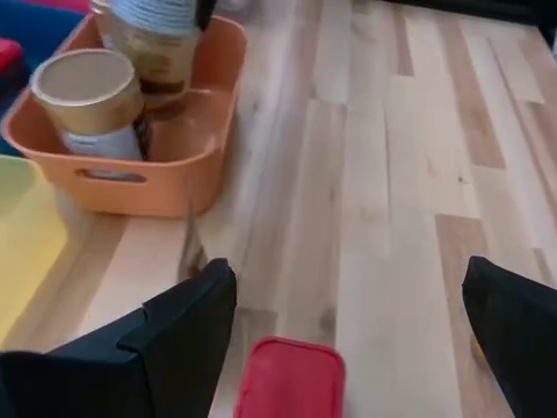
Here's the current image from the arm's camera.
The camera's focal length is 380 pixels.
Are my fingertips within 10 inches of the orange tray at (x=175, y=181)? Return a boolean.
Answer:
true
